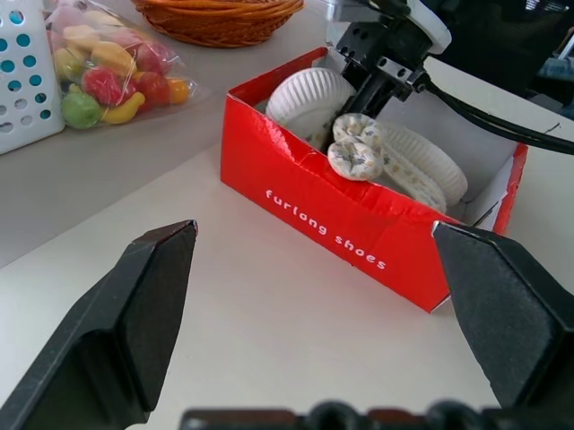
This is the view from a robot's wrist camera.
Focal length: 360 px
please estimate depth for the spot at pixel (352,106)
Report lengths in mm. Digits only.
248

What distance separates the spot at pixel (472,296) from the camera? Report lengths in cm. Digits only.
8

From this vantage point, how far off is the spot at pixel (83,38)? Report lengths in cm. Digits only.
30

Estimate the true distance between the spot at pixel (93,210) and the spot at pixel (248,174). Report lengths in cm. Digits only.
11

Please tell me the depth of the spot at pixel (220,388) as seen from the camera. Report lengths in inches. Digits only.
7

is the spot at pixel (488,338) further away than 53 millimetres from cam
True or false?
true

